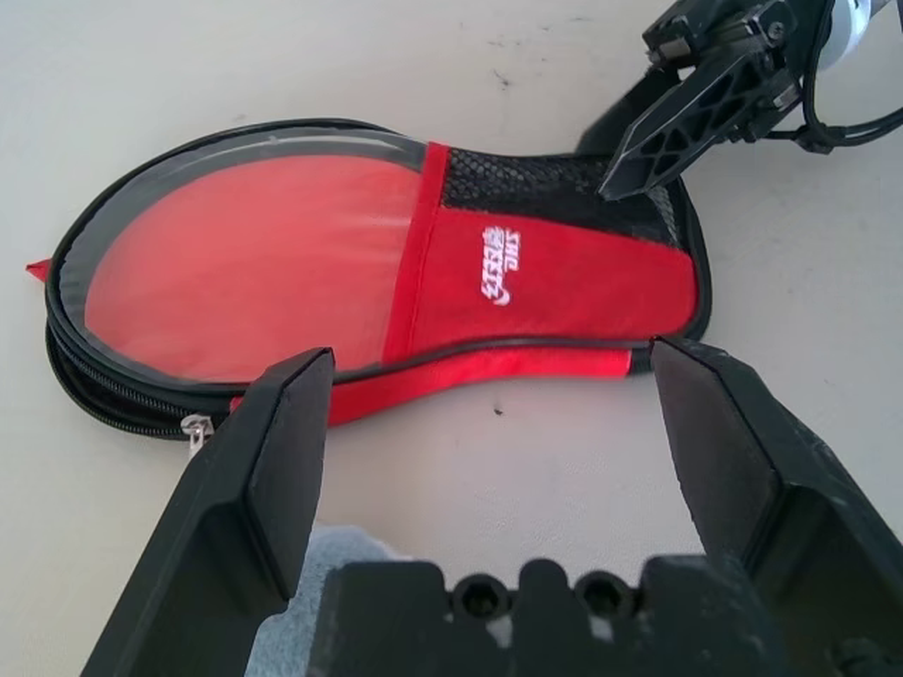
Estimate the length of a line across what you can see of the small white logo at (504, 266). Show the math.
Actual size ≈ 1.6 cm
Edges: (483, 266), (518, 267)
Size in pixels = √((518 - 483)² + (267 - 266)²) = 35 px
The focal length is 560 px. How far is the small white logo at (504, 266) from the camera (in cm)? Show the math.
Depth = focal length · actual size / size in pixels = 560 · 1.6 / 35 = 25.6 cm
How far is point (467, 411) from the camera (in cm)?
23.1
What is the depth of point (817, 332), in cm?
25.0
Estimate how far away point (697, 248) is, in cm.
25.6
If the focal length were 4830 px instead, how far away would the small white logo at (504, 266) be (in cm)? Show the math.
Depth = focal length · actual size / size in pixels = 4830 · 1.6 / 35 = 220.8 cm
